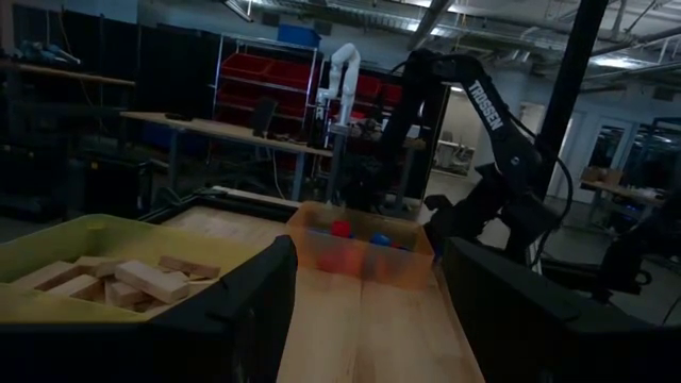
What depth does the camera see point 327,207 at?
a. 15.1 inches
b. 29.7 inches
b
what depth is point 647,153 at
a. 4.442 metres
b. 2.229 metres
a
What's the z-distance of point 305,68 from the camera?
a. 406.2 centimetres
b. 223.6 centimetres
a
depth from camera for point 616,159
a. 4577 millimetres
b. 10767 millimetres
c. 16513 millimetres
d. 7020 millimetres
a
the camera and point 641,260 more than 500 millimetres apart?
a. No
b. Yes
b
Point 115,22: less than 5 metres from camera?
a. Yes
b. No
a
